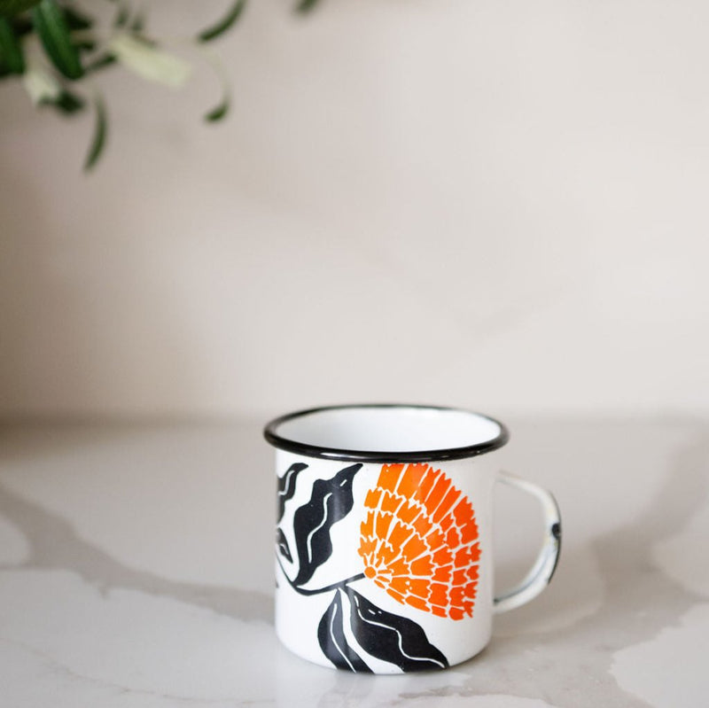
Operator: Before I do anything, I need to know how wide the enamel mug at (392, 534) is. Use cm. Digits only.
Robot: 9.3
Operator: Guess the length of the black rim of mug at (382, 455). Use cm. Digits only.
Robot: 8.4
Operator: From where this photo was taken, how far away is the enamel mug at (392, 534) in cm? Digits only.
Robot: 46.2
